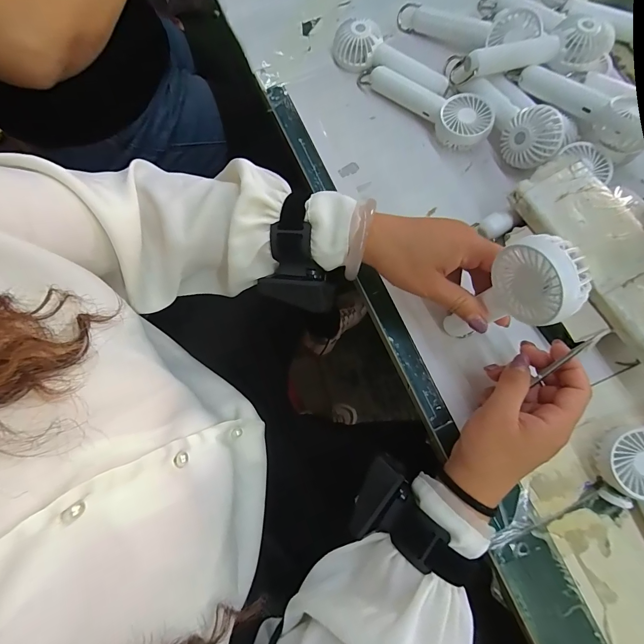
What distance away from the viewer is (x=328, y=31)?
0.447 metres

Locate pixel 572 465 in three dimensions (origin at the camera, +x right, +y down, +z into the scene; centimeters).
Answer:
(22.4, 12.8, 32.2)

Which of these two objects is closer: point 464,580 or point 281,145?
point 464,580

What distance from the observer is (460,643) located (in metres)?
0.250

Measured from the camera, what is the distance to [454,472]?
0.935ft

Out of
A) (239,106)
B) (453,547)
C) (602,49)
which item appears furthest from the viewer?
(239,106)

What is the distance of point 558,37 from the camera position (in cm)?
37.4

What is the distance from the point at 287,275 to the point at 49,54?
11.00 inches

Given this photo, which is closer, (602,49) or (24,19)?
(24,19)

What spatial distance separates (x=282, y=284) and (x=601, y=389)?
0.317 meters

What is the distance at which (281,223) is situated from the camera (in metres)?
0.292

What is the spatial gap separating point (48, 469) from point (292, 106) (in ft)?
1.397

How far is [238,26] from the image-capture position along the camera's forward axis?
44.7cm

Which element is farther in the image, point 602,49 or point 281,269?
point 602,49

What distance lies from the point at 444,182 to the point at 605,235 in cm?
16.0

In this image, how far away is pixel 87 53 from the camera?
1.101 ft

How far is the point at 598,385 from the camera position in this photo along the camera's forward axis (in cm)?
34.0

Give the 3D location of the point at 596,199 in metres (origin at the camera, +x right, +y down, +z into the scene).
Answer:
(0.253, -0.114, 0.328)

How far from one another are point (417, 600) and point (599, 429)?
222 millimetres

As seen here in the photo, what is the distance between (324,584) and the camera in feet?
0.953

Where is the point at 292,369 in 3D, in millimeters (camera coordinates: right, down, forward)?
(-90, 142, 1066)

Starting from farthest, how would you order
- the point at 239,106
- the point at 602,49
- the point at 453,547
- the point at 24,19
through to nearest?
the point at 239,106 > the point at 602,49 > the point at 24,19 > the point at 453,547

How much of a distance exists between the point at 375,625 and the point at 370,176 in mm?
399
